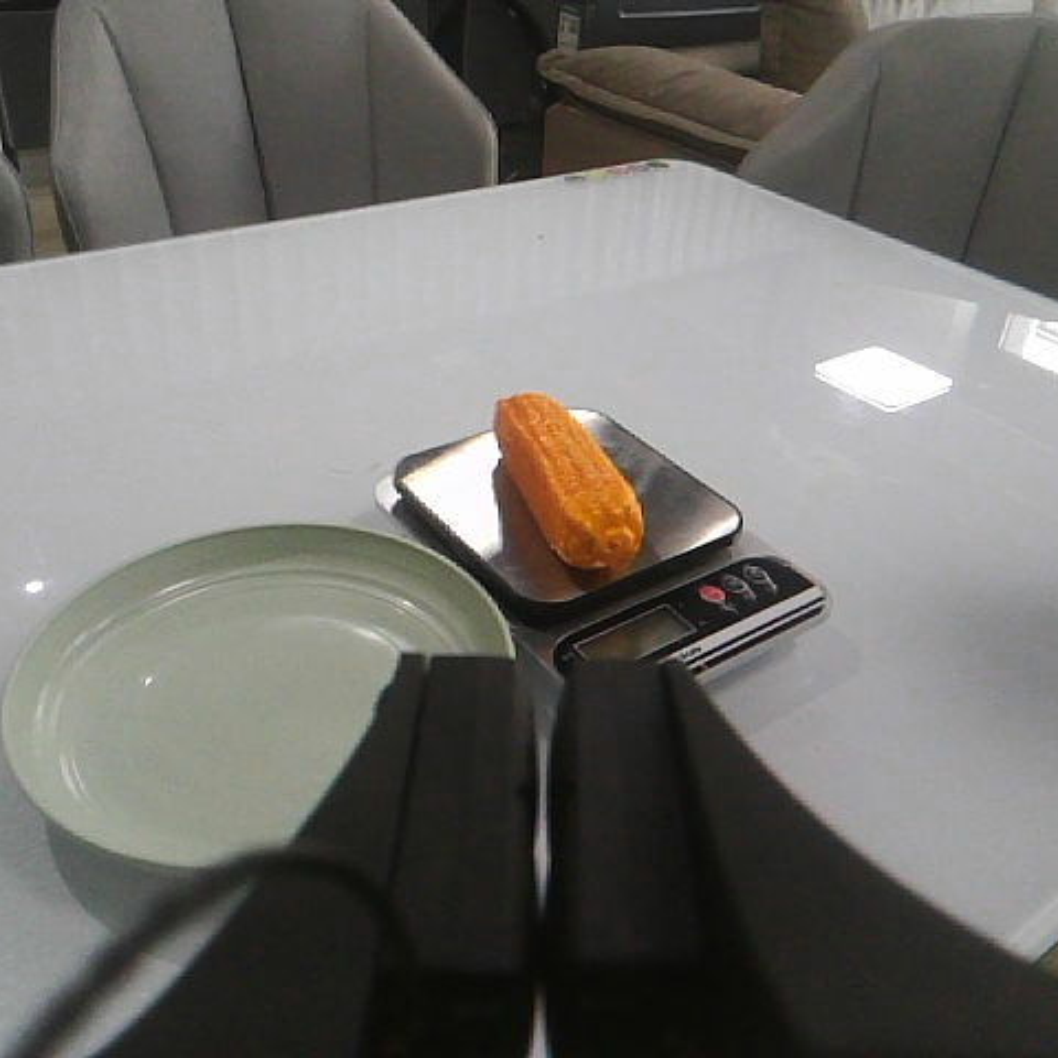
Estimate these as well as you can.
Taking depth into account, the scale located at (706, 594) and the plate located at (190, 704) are 23 cm apart.
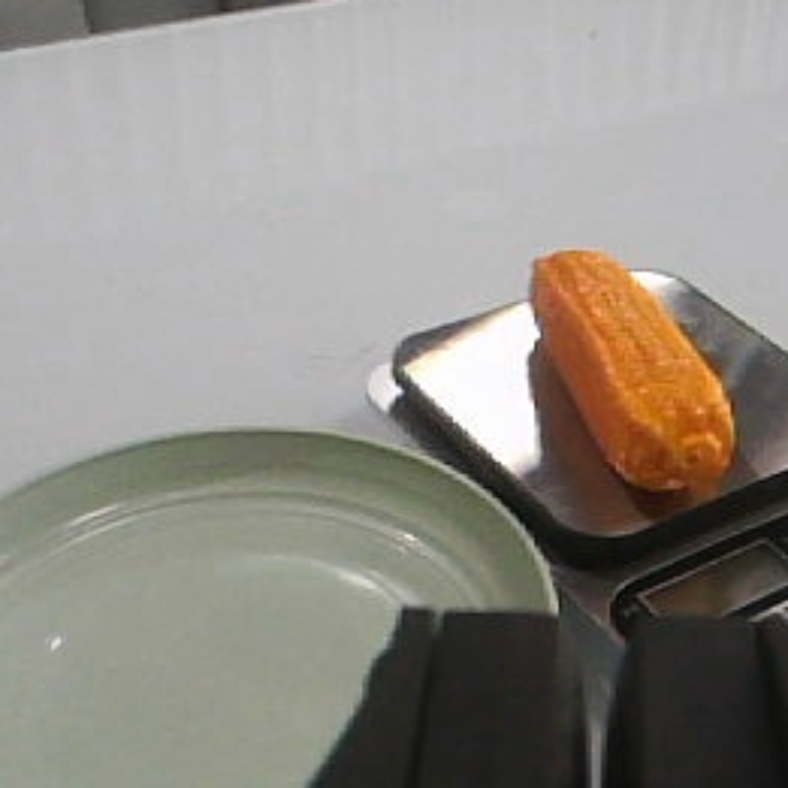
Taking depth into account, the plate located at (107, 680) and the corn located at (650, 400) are 19 cm apart.
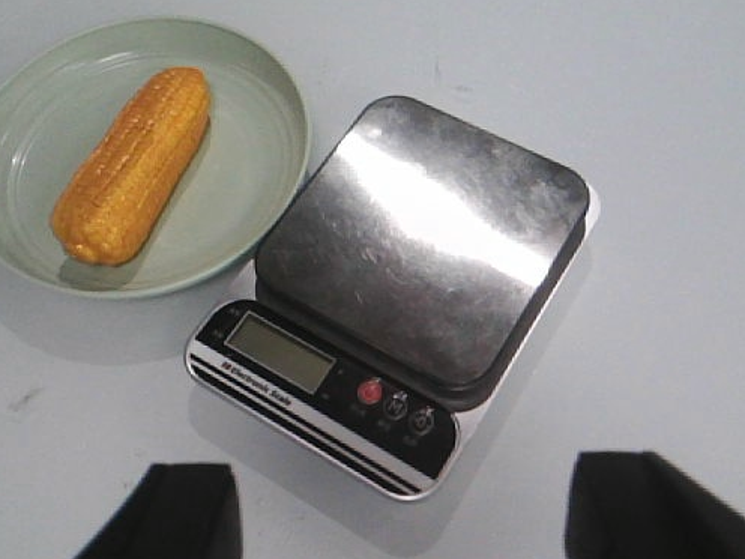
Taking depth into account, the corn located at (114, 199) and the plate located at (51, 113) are 12 cm apart.
